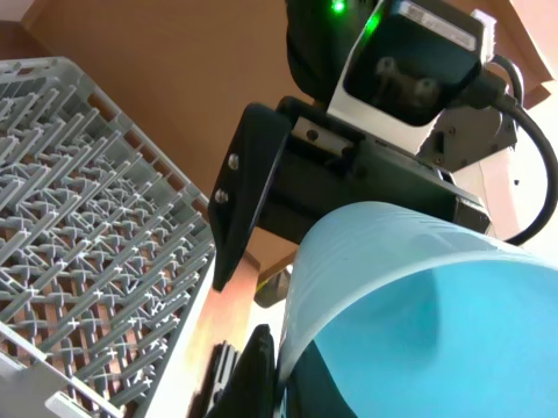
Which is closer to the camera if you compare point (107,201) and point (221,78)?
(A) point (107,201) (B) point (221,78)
A
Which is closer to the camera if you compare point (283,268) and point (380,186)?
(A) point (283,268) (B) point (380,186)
B
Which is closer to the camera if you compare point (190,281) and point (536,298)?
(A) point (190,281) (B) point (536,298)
B
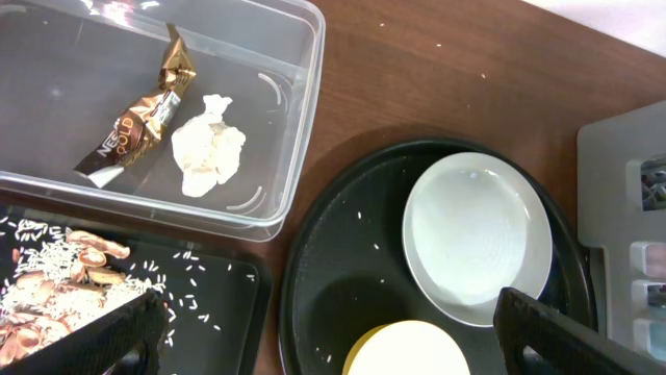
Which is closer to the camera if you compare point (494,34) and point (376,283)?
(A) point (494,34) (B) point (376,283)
B
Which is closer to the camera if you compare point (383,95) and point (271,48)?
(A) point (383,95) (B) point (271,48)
B
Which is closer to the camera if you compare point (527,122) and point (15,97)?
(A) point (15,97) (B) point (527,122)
A
